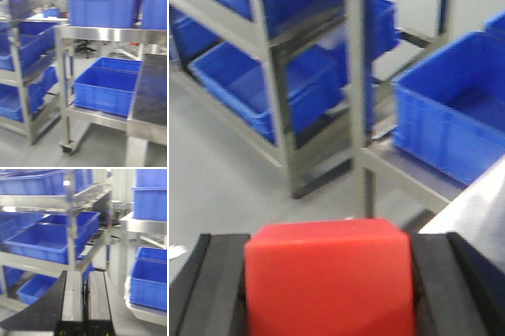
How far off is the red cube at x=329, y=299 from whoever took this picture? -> 99 mm.
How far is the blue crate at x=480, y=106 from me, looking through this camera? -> 1131 mm.
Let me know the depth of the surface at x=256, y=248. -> 97 mm.
